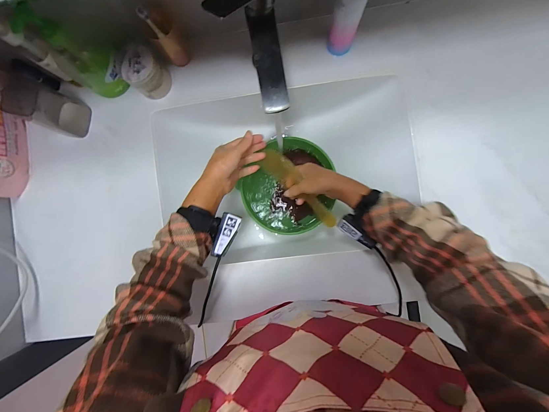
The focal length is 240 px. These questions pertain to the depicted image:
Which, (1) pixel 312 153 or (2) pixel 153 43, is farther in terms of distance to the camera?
(1) pixel 312 153

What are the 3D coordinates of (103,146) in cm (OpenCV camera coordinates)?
(-33.0, -11.4, 46.9)

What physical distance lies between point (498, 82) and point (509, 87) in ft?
0.066

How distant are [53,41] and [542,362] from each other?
2.123 ft

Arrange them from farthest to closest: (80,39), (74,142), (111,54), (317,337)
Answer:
(74,142) → (111,54) → (80,39) → (317,337)

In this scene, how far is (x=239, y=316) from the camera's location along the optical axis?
1.491 feet

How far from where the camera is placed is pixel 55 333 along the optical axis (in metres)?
0.478

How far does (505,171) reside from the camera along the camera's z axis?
0.423 m

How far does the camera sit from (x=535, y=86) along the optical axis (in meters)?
0.409

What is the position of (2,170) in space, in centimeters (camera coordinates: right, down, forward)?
(-47.7, -6.3, 42.8)

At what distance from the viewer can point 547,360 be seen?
16.7cm

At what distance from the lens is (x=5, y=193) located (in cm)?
44.7

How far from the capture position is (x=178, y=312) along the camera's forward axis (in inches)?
11.70

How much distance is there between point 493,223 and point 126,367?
1.868 ft

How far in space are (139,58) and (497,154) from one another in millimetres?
627

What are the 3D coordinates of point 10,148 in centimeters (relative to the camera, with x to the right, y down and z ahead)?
(-48.0, -10.4, 44.2)

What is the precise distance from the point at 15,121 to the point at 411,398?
2.317ft

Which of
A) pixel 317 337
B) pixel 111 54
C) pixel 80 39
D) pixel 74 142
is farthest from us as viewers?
pixel 74 142

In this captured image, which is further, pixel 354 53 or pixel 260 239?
pixel 260 239

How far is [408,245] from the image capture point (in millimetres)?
319

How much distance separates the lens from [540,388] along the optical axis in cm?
16.6

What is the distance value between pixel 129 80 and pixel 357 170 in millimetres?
461

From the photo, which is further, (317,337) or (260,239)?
(260,239)
